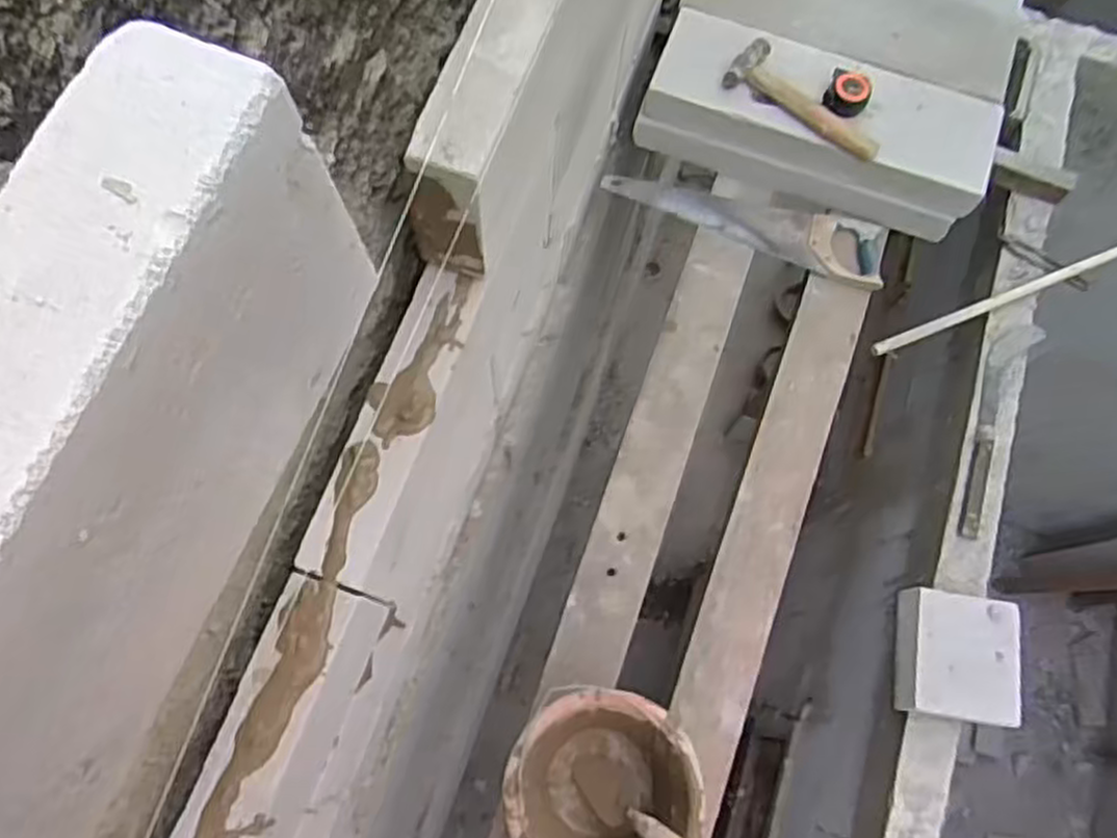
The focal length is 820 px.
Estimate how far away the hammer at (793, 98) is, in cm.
142.1
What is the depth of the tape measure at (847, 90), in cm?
141.4
